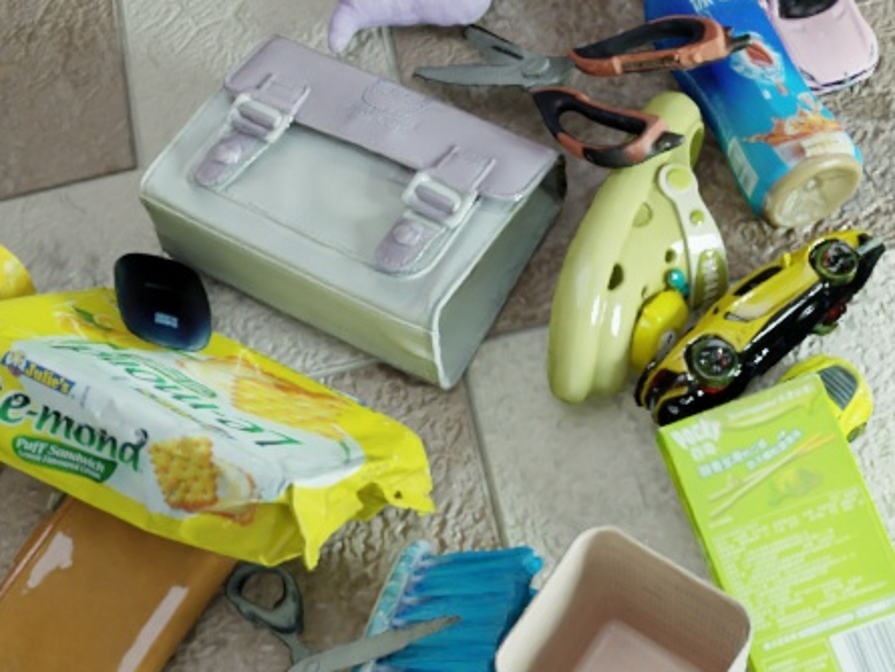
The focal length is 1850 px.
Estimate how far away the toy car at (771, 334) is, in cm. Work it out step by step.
Endpoints: (643, 407), (878, 240)
Real span ≈ 14.9 cm
Apparent span = √((878 - 643)² + (407 - 240)²) = 288 px
Distance from the camera = focal length × real span / apparent span = 1850 × 14.9 / 288 = 95.7 cm
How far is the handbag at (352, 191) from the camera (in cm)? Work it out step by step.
Endpoints: (187, 120), (518, 280)
Real span ≈ 20.5 cm
Apparent span = √((518 - 187)² + (280 - 120)²) = 368 px
Distance from the camera = focal length × real span / apparent span = 1850 × 20.5 / 368 = 103.1 cm
